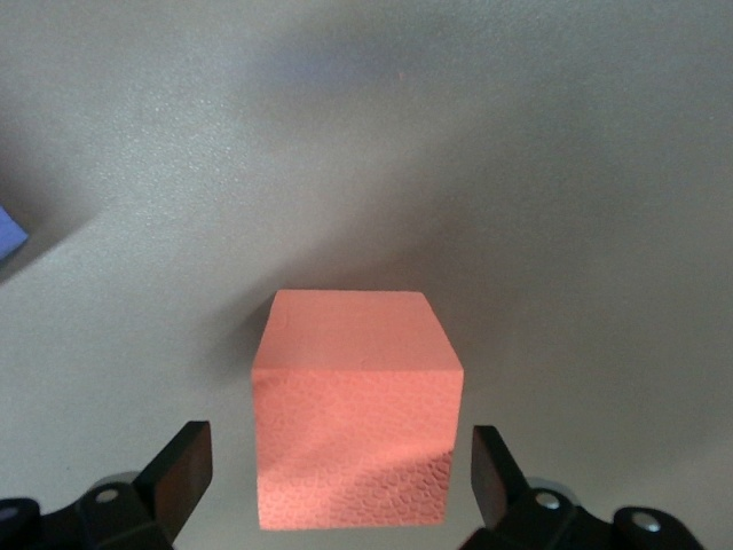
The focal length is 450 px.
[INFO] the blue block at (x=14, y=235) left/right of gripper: Left
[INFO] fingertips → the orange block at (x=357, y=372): 6 cm
